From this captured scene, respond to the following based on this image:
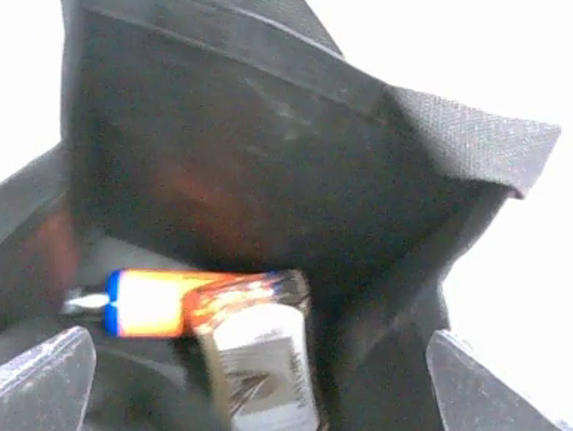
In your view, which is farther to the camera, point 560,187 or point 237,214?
point 560,187

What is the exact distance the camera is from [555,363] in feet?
1.904

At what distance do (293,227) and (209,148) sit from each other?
88 mm

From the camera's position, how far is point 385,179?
1.132 feet

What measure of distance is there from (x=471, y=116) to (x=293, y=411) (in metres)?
0.279

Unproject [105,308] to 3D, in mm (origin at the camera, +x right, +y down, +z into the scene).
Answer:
(-148, 76, 463)

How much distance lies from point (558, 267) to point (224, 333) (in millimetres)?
403

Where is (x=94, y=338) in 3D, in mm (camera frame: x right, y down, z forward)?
(-163, 104, 476)

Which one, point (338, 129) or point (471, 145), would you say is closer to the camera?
point (471, 145)

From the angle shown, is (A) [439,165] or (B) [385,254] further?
(B) [385,254]

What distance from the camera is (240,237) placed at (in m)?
0.458

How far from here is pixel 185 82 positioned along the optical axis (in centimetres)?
33.3

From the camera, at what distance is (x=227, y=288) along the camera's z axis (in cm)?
45.8

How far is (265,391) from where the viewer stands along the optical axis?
1.467 feet

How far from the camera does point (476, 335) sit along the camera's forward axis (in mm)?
572

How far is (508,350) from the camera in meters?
0.574

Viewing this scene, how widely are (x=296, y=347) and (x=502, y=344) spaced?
0.814 feet

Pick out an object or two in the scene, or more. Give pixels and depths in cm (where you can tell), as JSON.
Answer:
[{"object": "blue cap", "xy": [111, 308], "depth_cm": 46.0}, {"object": "clear amber bottle", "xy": [267, 384]}]
